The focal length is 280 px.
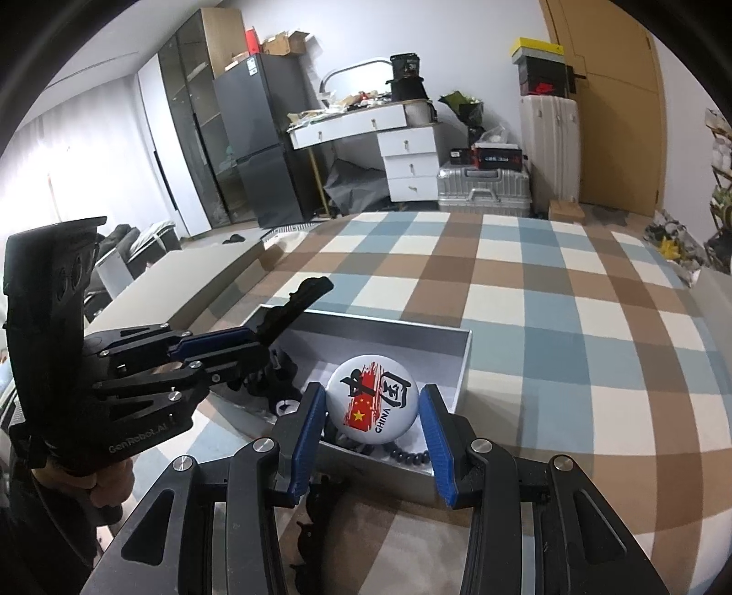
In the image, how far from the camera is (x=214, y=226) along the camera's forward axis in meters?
2.548

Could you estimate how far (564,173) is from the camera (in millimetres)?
1103

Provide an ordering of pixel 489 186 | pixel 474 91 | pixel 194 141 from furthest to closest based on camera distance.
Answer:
pixel 194 141
pixel 474 91
pixel 489 186

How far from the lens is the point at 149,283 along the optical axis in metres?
0.462

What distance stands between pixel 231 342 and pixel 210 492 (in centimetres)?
12.5

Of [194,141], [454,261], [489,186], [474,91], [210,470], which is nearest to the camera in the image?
[210,470]

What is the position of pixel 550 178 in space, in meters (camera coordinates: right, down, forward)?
(0.944, -0.747, 1.159)

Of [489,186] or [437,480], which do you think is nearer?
[437,480]

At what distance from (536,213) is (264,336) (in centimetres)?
159.1

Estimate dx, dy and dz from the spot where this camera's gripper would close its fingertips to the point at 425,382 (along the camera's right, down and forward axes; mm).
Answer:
(40, 16, 92)

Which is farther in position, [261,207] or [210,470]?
[261,207]

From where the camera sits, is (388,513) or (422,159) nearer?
(388,513)

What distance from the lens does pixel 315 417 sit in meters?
0.096

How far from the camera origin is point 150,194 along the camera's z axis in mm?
2209

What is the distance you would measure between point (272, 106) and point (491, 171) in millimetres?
1504

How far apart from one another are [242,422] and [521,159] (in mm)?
1430

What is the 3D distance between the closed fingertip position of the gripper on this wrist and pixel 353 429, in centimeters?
2.2

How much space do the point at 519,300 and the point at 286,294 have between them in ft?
0.973

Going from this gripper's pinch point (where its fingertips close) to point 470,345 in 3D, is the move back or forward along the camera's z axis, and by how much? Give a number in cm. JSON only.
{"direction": "forward", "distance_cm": 3.6}

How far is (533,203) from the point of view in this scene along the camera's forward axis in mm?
1283

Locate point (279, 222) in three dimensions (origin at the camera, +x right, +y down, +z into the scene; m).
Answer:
(-0.763, -0.770, 2.104)

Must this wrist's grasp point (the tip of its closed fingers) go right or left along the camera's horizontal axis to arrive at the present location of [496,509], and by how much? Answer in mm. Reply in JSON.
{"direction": "right", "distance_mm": 28}

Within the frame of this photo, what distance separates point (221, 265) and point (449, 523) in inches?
17.76

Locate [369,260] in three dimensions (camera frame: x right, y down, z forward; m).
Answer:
(-0.006, -0.083, 0.406)

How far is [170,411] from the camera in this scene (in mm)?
98

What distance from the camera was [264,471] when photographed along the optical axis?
6.7cm

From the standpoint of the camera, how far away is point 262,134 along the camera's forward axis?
158.8 centimetres
